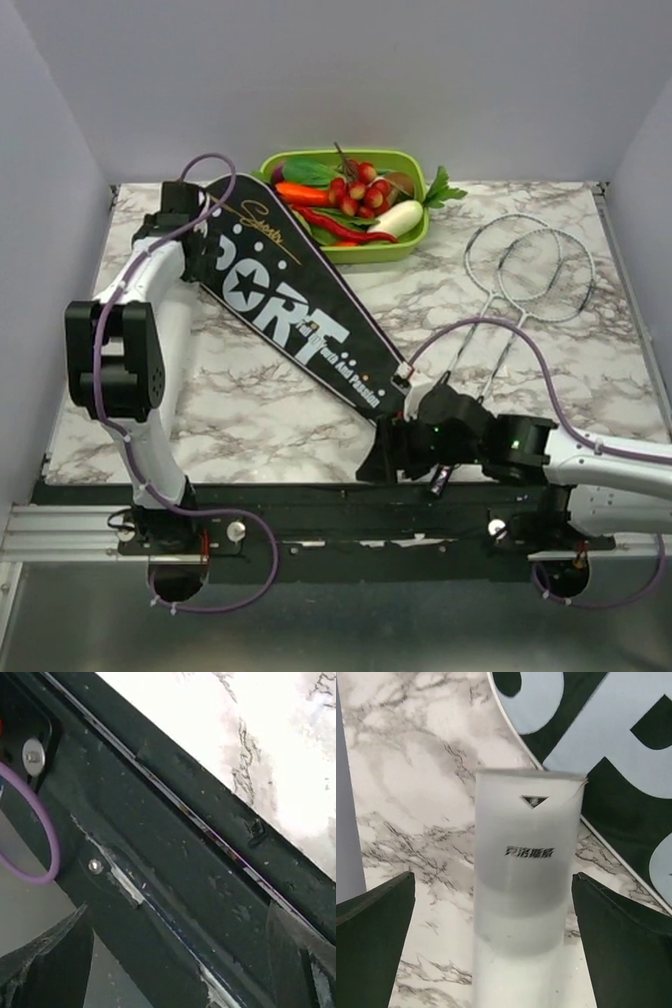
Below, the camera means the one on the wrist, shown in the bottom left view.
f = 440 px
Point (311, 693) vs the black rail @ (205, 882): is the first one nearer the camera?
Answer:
Yes
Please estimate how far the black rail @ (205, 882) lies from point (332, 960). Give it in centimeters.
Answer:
16.8 centimeters
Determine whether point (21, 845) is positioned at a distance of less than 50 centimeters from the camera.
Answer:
Yes
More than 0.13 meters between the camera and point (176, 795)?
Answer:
Yes
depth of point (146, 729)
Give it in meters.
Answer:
0.280 meters
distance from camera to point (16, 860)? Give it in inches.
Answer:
15.9 inches
